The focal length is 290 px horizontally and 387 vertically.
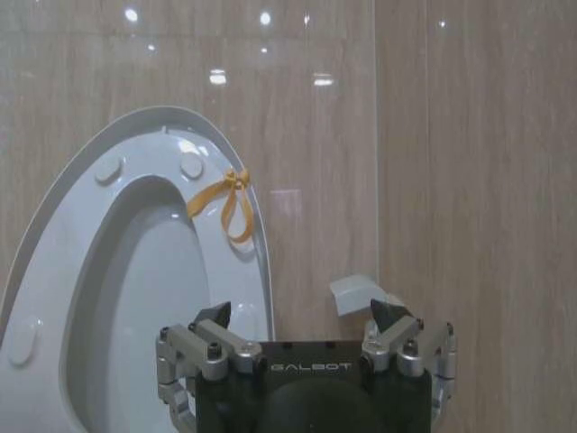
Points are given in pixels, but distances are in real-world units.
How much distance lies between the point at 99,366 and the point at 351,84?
0.740 m

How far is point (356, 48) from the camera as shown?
0.809m

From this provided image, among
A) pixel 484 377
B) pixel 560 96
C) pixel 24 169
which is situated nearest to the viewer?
pixel 560 96

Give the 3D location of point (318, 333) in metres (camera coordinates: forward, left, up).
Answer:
(0.799, -0.076, -0.225)

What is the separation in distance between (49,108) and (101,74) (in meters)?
0.150

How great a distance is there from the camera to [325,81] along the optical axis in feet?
2.647

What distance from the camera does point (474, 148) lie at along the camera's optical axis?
444 mm

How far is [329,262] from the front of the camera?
81.5cm

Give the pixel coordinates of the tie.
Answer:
(230, 201)

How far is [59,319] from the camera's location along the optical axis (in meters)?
0.431

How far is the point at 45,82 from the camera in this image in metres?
0.765

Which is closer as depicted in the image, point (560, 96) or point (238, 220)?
point (560, 96)

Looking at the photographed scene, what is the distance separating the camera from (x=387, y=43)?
73.7cm

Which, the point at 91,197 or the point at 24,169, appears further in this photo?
the point at 24,169

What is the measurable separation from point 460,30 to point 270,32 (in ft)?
1.575

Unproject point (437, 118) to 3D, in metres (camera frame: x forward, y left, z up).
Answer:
(0.535, -0.268, 0.142)

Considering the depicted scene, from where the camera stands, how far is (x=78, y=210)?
0.466m

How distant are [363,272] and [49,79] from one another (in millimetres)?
913

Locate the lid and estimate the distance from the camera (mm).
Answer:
(55, 234), 458 mm
